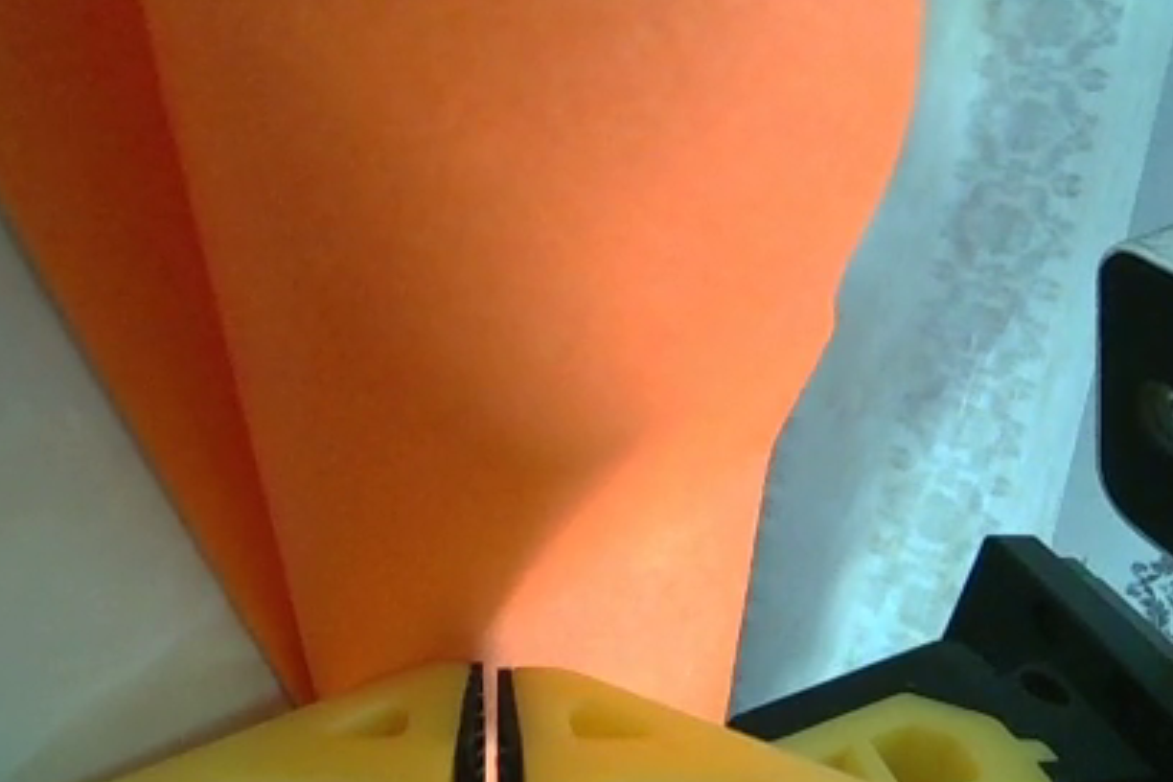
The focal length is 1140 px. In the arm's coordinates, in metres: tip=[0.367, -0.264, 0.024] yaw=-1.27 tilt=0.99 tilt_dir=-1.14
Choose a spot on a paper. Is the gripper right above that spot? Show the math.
Paper: at (501, 96)
Where the gripper would land: (402, 678)
Error right in the picture ≈ -0.001 m
Error up in the picture ≈ 0.052 m
Picture right, in the arm's axes = (cos(yaw), sin(yaw)) = (cos(-1.27), sin(-1.27)) = (0.296, -0.955)
Picture up, in the arm's axes = (-sin(yaw), cos(yaw)) = (0.955, 0.296)
Move = error right × picture right + error up × picture up = -0.001 × (0.296, -0.955) + 0.052 × (0.955, 0.296) = (0.049, 0.016) m
Target = tip + move = (0.367, -0.264) + (0.049, 0.016) = (0.416, -0.248) m
Length of the move = √(0.049² + 0.016²) = 0.052 m
Lined up (within 0.02 m)? 0.052 ≥ 0.02, so no
